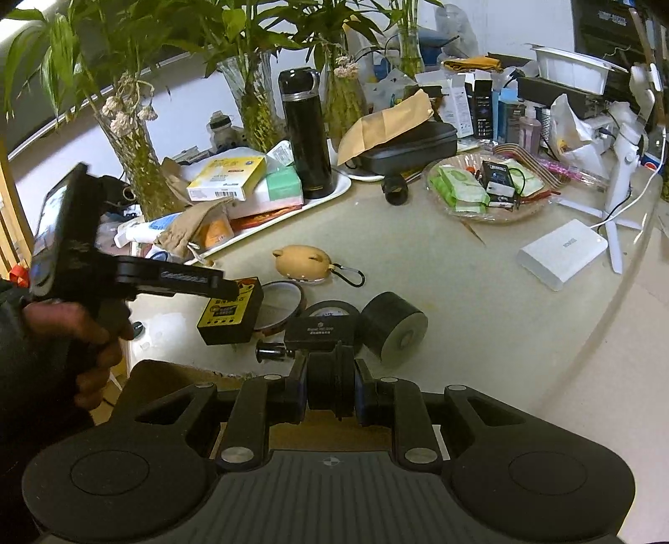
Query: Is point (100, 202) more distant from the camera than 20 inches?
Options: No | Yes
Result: No
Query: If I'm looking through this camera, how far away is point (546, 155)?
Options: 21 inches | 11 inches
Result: 21 inches
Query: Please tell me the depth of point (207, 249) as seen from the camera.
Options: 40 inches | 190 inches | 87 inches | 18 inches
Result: 18 inches
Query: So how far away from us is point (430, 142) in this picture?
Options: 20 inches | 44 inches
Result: 20 inches
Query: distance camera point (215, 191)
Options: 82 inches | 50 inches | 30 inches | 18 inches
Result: 18 inches
